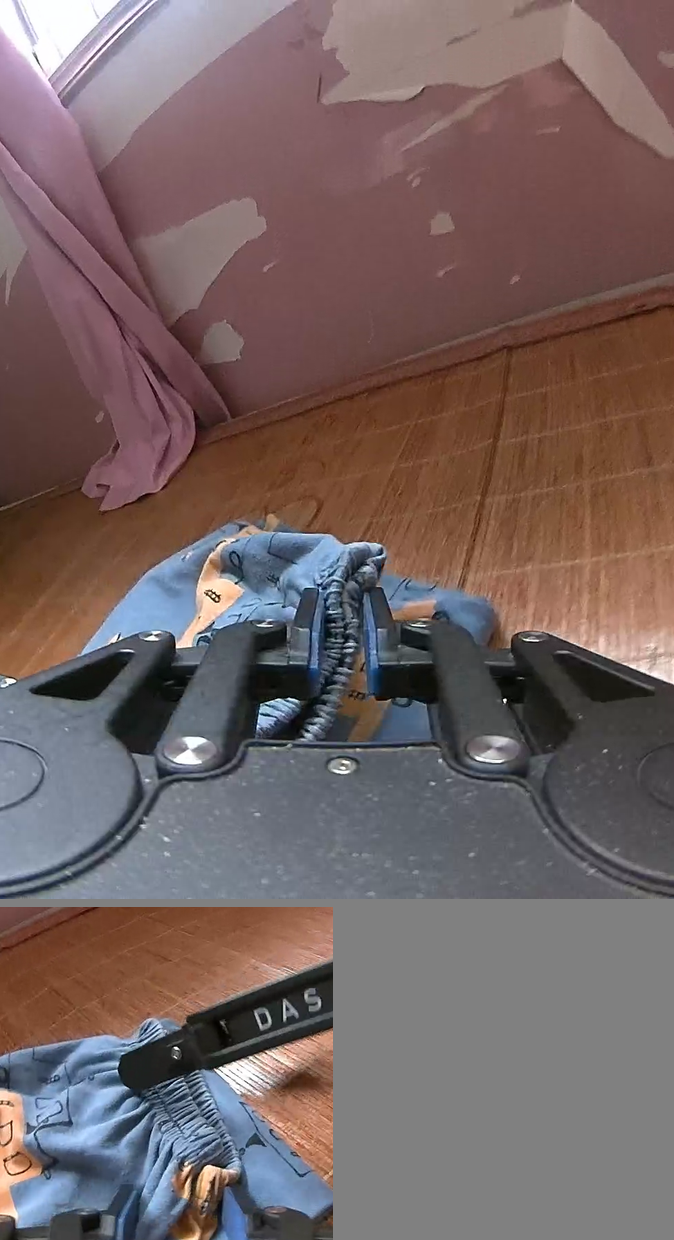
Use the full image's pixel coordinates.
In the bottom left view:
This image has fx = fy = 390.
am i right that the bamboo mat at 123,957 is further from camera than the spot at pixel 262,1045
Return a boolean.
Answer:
true
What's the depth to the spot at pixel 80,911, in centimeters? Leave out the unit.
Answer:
50.8
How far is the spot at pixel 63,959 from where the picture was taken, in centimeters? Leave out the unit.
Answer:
41.2
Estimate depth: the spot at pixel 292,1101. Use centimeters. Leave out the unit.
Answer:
22.4
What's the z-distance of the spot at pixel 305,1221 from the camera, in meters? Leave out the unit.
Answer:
0.090
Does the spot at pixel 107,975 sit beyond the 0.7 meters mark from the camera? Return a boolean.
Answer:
false
